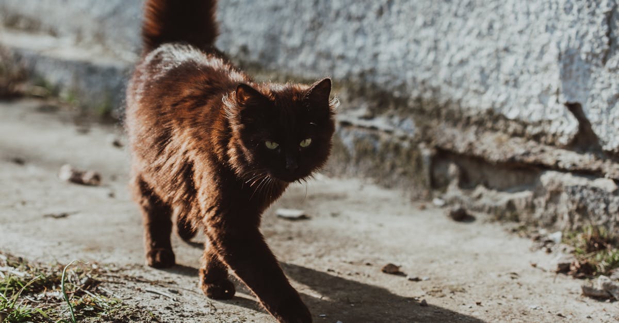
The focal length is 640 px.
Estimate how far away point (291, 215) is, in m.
3.877
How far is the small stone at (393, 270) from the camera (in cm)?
311.5
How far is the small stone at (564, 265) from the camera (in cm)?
311.9
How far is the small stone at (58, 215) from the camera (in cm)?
361.9
